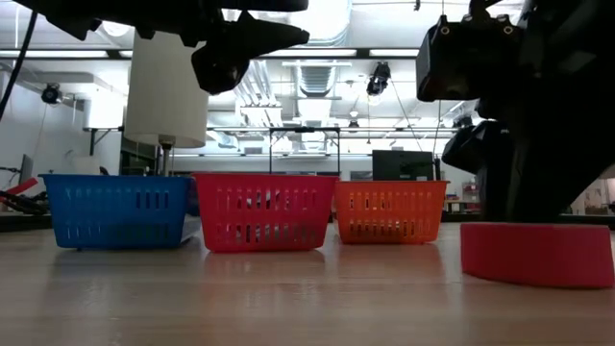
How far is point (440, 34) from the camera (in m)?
0.186
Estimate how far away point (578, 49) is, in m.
0.149
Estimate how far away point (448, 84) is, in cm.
21.3
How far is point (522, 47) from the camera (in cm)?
18.3
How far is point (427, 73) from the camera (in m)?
0.201
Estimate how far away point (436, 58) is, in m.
0.194
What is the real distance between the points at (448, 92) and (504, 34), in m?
0.051
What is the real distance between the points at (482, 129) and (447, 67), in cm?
6.9
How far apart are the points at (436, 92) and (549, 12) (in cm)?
7.6
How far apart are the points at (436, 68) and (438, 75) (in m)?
0.013
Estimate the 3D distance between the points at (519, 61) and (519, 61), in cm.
0.1
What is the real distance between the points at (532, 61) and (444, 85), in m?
0.050
